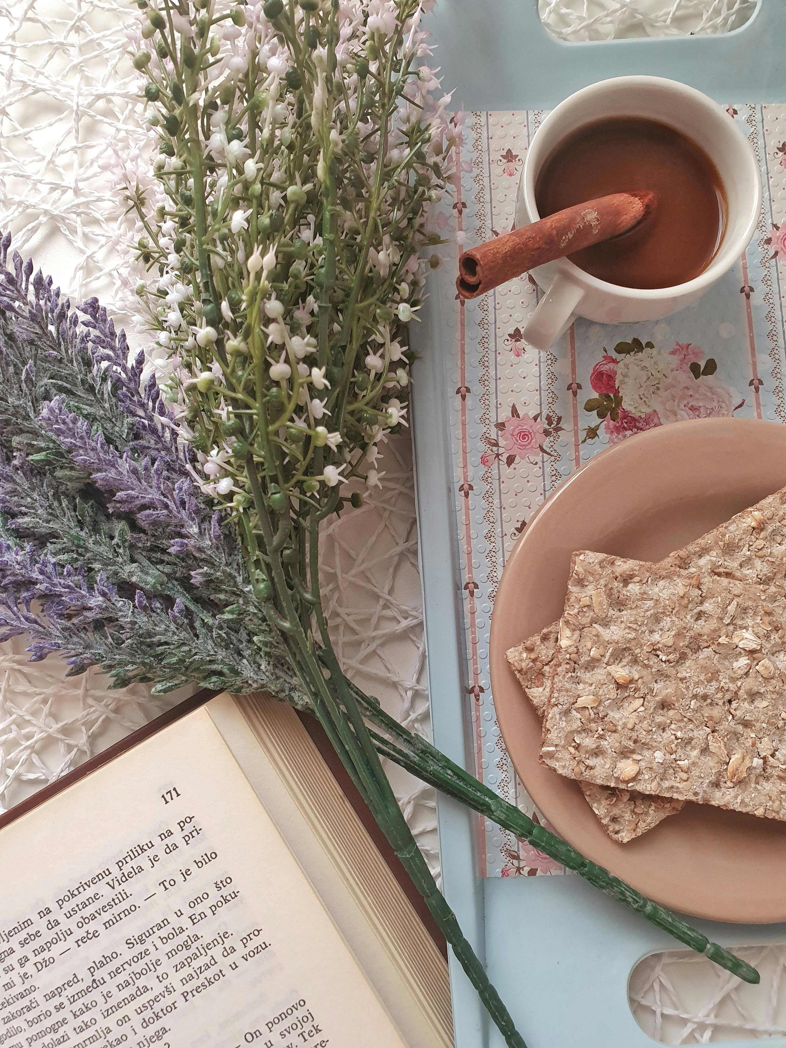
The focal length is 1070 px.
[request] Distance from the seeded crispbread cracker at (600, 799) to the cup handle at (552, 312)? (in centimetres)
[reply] 16
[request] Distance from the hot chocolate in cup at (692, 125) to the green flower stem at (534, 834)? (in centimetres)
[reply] 25
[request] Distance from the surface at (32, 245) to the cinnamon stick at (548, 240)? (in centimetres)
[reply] 21
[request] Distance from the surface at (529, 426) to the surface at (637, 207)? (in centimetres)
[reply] 9
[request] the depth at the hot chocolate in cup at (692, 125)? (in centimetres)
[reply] 37
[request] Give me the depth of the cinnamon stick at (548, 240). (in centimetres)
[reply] 34
